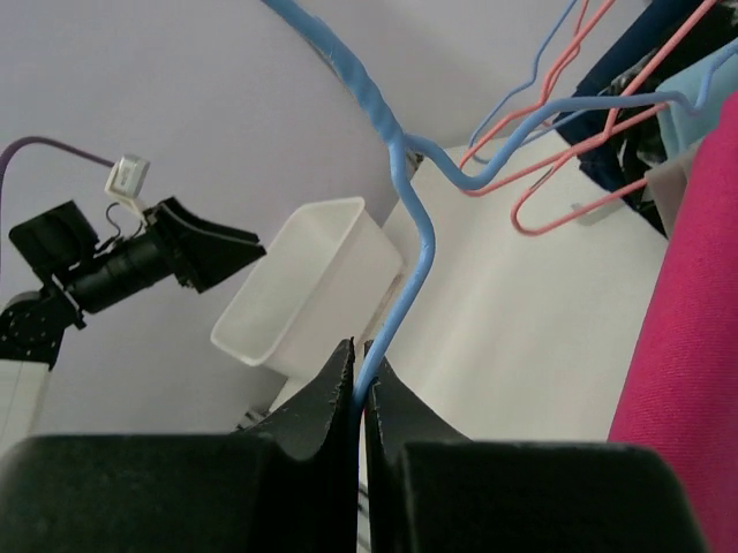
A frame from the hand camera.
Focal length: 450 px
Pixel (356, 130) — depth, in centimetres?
About 107.5 centimetres from the camera.
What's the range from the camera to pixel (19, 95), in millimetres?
Roughly 706 millimetres from the viewpoint.
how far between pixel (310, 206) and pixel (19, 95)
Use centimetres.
Somewhere around 51.5 centimetres.
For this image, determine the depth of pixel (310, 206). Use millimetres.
I'd say 951 millimetres.
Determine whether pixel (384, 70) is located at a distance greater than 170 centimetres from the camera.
no
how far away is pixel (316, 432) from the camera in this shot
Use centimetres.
I'd estimate 7.4 centimetres.
